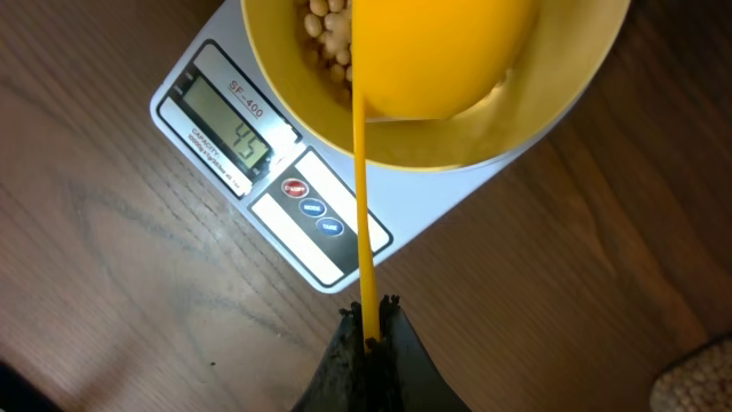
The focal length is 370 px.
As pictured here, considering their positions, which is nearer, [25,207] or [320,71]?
[320,71]

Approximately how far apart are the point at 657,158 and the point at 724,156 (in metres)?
0.032

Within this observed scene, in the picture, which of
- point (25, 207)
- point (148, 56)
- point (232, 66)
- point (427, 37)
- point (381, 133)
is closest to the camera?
point (427, 37)

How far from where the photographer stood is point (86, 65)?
21.6 cm

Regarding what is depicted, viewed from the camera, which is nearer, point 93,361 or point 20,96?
point 20,96

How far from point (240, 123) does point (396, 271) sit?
12.5cm

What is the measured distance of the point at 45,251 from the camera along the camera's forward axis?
0.836ft

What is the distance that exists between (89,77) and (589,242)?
309mm

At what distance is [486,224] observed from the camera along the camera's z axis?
0.712 ft

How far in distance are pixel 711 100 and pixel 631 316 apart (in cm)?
12.7

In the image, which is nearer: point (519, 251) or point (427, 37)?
point (427, 37)

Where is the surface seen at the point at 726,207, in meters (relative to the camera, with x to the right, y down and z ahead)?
(0.198, 0.002, 0.200)

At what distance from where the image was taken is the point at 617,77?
0.188m

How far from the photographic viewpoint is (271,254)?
0.778 ft

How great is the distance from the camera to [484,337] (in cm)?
23.8

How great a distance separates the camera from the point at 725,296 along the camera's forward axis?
0.214 metres

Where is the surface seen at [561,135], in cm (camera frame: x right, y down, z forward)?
(10.7, -3.7, 19.9)

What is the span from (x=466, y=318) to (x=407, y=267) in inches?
2.01

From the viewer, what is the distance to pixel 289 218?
0.689 ft

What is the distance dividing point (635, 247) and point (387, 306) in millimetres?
194

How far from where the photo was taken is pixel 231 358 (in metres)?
0.264

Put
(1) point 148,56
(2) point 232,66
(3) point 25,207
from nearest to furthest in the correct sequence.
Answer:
(2) point 232,66 → (1) point 148,56 → (3) point 25,207

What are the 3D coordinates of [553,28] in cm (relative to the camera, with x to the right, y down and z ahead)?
(6.8, -6.2, 13.0)
